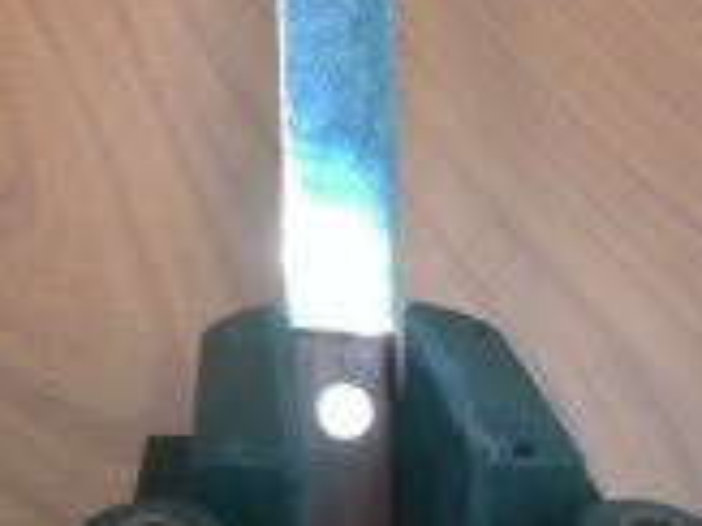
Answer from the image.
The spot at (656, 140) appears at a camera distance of 0.157 m.
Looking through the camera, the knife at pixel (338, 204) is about 0.098 m away.
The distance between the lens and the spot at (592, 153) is 0.156 m.
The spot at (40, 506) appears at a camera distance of 0.137 m.
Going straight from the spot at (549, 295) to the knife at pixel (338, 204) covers 0.061 m.
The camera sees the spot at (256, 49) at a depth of 0.162 m.
